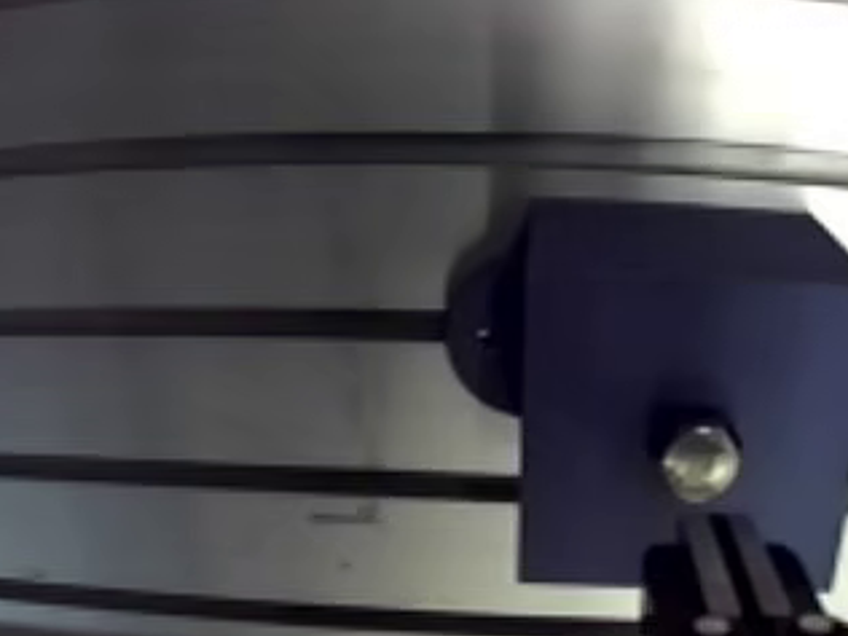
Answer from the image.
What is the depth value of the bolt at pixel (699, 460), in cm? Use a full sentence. The bolt at pixel (699, 460) is at a depth of 21.1 cm.
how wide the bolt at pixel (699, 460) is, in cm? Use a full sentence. To grasp the bolt at pixel (699, 460), the gripper must open about 1.6 cm.
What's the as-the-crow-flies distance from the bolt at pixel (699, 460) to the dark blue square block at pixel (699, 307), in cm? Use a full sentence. From the bolt at pixel (699, 460) to the dark blue square block at pixel (699, 307) it is 3.1 cm.
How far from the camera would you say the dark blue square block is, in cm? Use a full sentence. The range from the camera to the dark blue square block is 20.5 cm.
